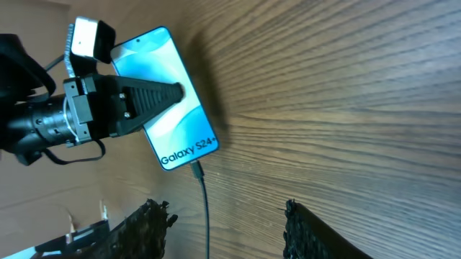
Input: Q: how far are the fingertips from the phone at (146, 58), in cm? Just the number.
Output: 23.4
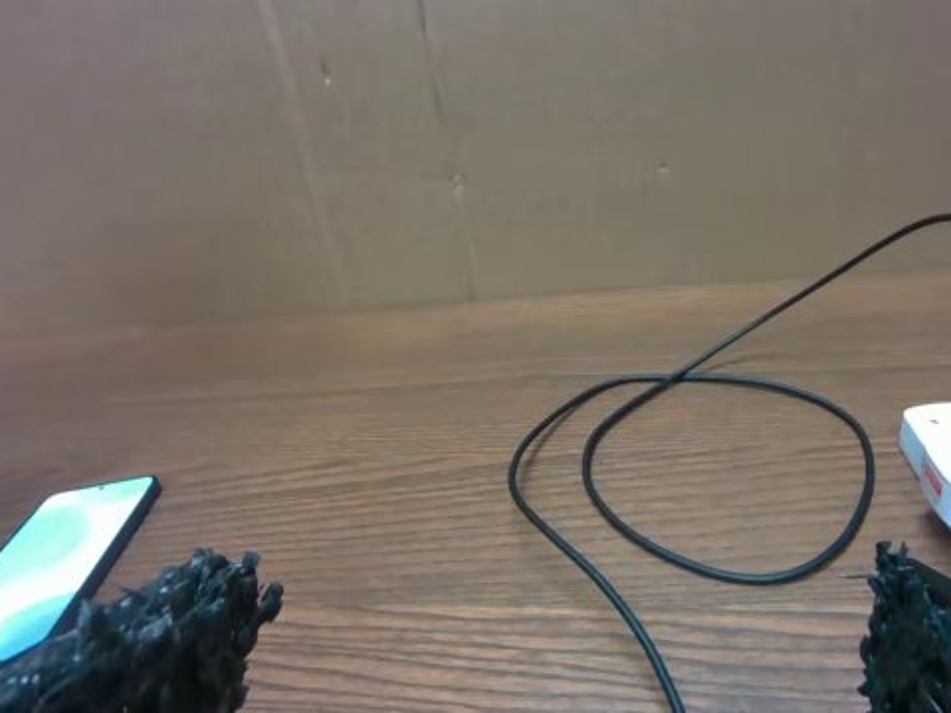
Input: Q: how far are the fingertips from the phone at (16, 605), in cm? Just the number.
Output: 40.4
